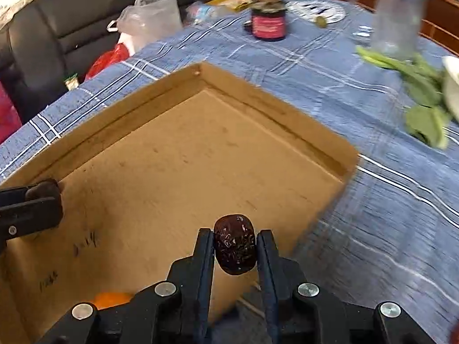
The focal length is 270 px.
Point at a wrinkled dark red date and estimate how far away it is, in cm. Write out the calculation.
Pixel: (234, 235)
Edge pixels: (233, 214), (237, 275)
Apparent span = sqrt((237 - 233)^2 + (275 - 214)^2) = 61 px
True span: about 2.8 cm
Distance = focal length * true span / apparent span = 270 * 2.8 / 61 = 12.4 cm
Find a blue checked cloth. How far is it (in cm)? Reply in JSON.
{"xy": [407, 235], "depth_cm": 18.4}
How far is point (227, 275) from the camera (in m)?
0.176
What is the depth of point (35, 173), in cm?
21.4
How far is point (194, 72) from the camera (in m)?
0.291
